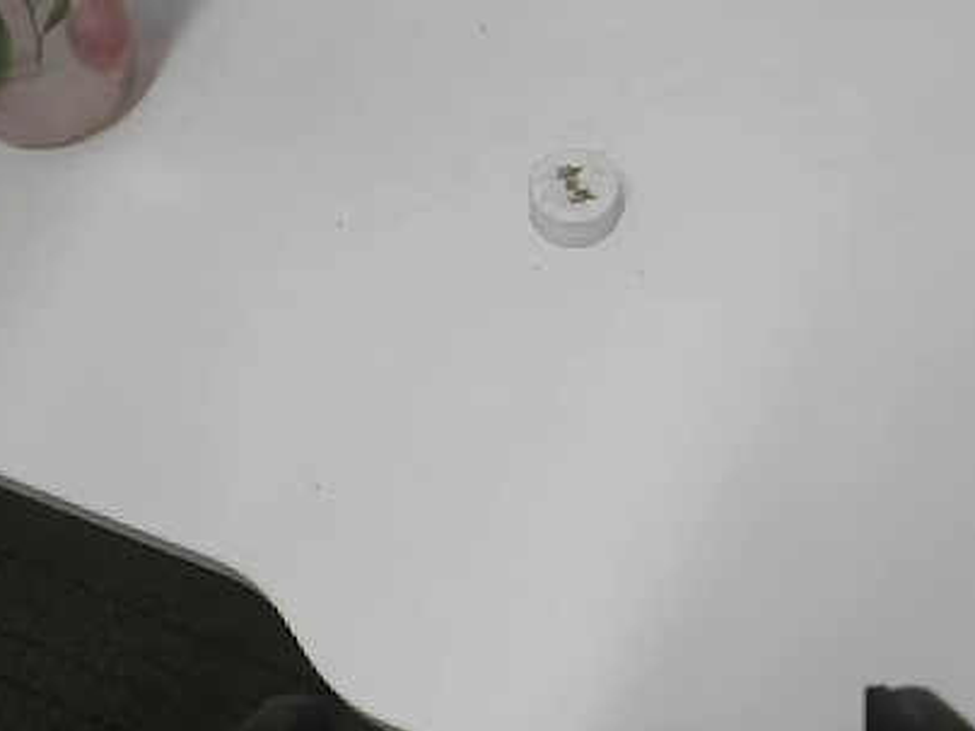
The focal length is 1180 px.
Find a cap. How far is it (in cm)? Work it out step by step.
Location: (575, 196)
Edges: (529, 199), (623, 199)
Apparent size = 623 − 529 = 94 px
Actual size ≈ 3.0 cm
Depth = focal length × actual size / apparent size = 1180 × 3.0 / 94 = 37.7 cm
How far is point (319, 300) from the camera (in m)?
0.37
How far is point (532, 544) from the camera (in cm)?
34.1
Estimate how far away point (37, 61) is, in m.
0.36
